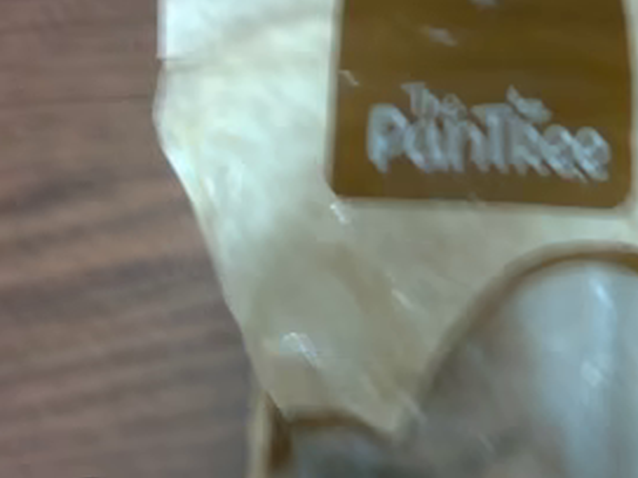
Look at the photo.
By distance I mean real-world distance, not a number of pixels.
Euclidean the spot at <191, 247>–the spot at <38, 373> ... 5.3 cm
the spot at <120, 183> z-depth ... 20.8 cm
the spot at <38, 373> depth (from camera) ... 21.5 cm
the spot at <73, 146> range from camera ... 21.0 cm
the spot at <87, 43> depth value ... 20.8 cm
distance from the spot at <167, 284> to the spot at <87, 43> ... 6.5 cm
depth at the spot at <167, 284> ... 20.8 cm
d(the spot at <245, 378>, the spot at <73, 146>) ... 7.4 cm
